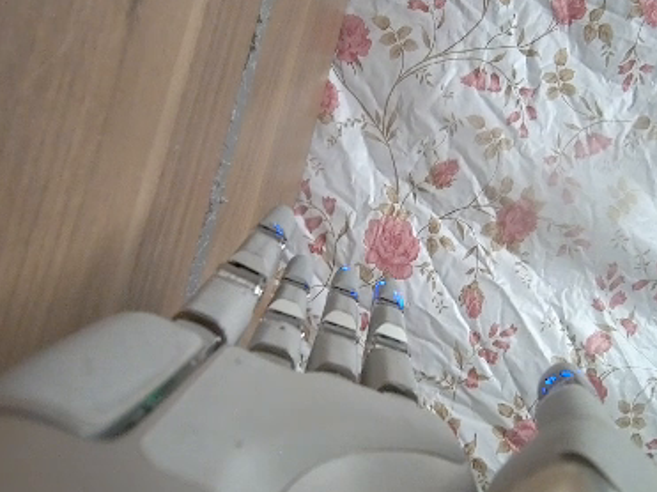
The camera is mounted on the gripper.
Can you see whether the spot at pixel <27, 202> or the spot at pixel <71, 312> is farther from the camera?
the spot at pixel <71, 312>
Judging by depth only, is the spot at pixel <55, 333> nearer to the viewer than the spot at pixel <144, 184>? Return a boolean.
true
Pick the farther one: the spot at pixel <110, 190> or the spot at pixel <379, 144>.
the spot at pixel <379, 144>
